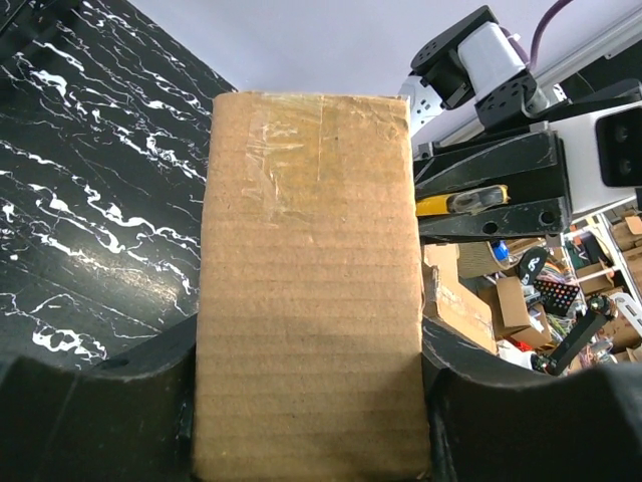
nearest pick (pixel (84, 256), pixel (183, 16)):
pixel (84, 256)
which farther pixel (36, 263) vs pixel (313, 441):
pixel (36, 263)
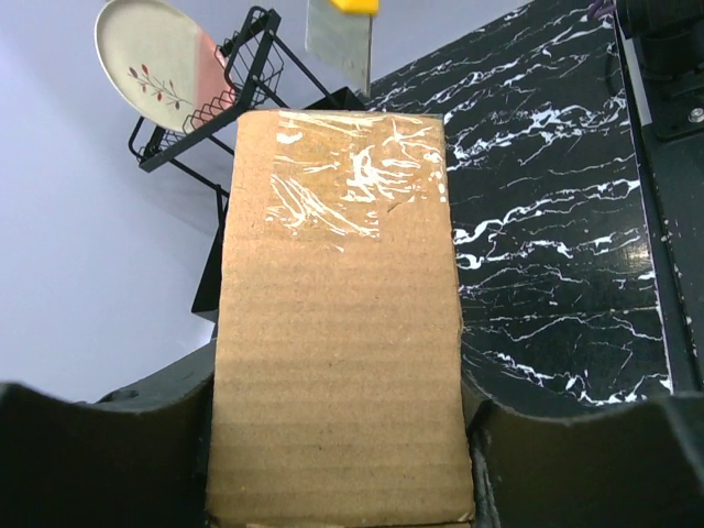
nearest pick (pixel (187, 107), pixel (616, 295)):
pixel (616, 295)
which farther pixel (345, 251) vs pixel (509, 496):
pixel (345, 251)
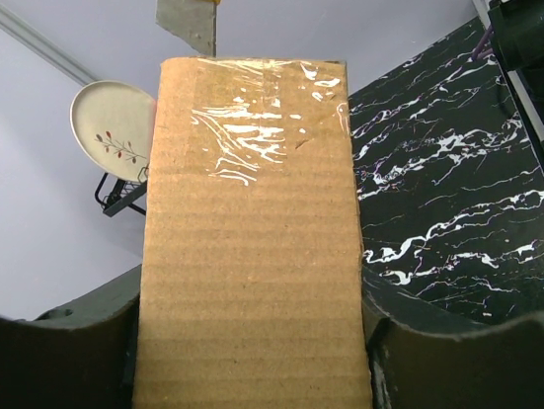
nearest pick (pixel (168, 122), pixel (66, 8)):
pixel (168, 122)
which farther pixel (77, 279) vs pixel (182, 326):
pixel (77, 279)
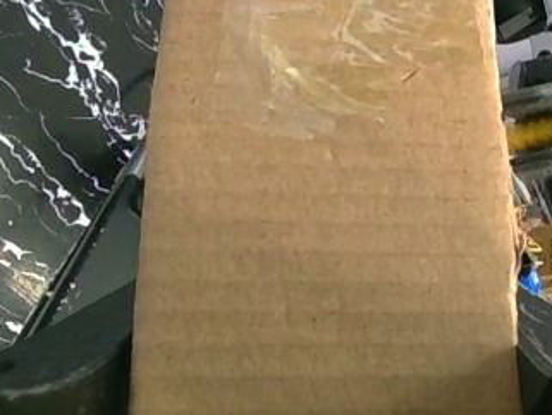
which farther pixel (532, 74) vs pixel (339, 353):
pixel (532, 74)
